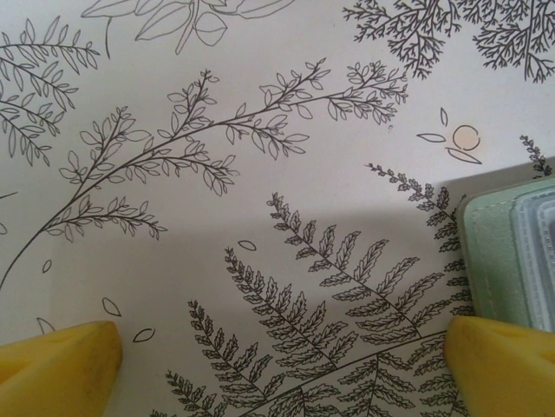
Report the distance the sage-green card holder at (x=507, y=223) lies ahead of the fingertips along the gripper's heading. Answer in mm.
Approximately 13 millimetres.
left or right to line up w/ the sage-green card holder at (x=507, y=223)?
Right.
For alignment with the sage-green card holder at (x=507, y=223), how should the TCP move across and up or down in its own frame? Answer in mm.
Right by 61 millimetres, up by 28 millimetres.
